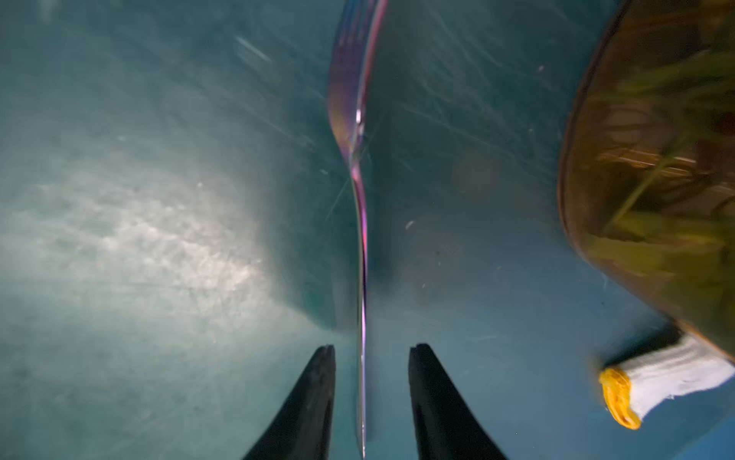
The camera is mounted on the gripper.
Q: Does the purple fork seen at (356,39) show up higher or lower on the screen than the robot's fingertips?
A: higher
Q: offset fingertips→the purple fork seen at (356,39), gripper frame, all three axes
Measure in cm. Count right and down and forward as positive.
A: (-0.8, -9.8, +2.0)
